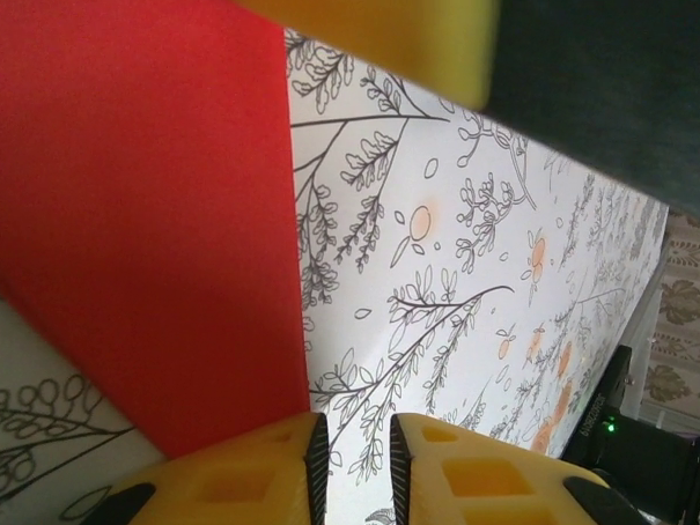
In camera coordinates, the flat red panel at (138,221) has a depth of 6 cm.
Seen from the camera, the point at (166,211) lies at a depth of 6 cm.
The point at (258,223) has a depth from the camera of 7 cm.
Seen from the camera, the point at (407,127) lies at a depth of 10 cm.
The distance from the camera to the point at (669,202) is 4 cm.
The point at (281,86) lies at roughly 7 cm from the camera.
